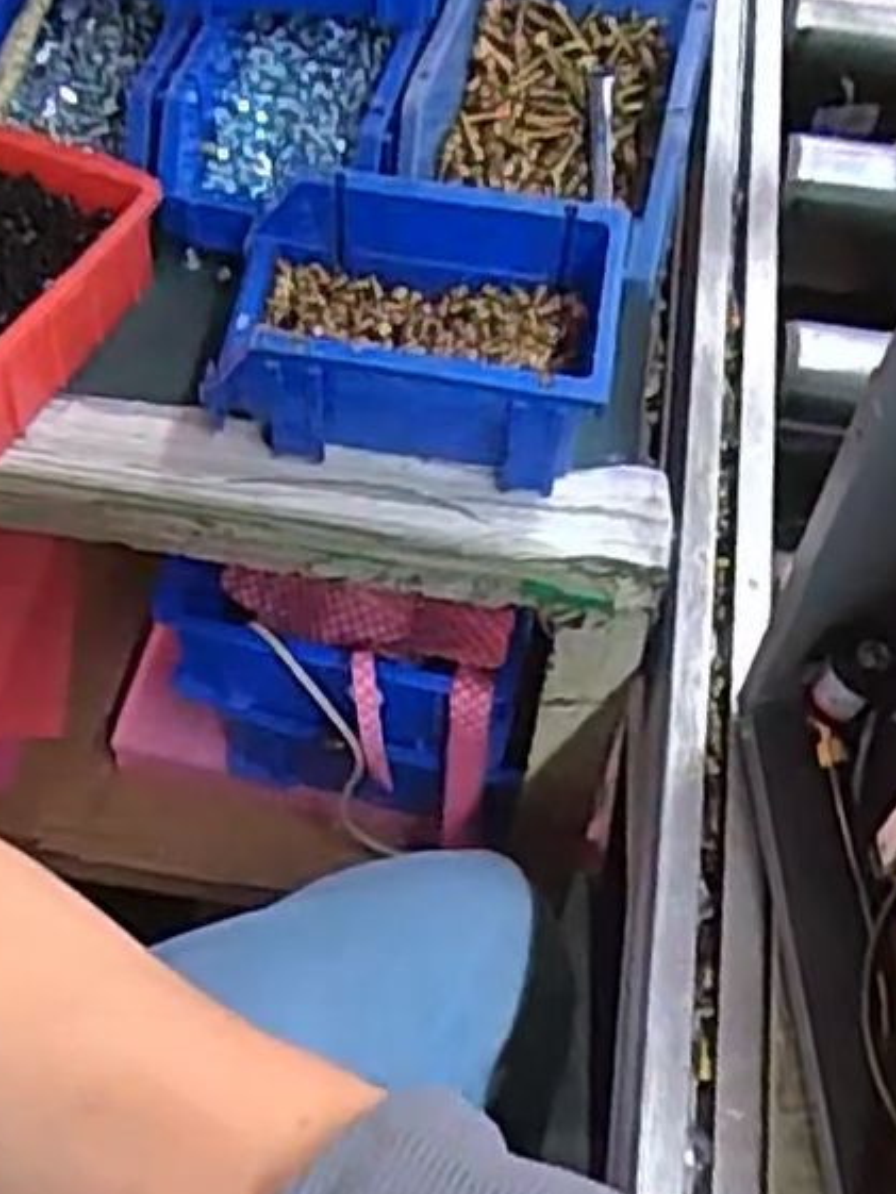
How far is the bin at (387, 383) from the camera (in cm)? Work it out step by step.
Edges: (235, 299), (616, 359)
Physical size: about 16.1 cm
Size in the image = sqrt((616 - 235)^2 + (359 - 299)^2) = 386 px
Focal length: about 1410 px
Depth = focal length * physical size / size in the image = 1410 * 16.1 / 386 = 58.8 cm
